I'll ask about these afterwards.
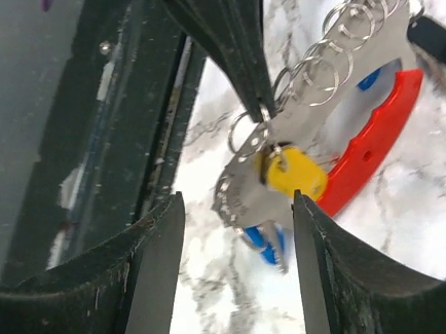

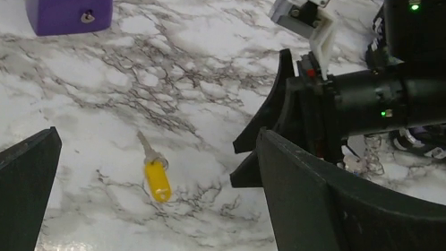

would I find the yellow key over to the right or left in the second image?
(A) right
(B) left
B
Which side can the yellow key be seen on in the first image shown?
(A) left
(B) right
B
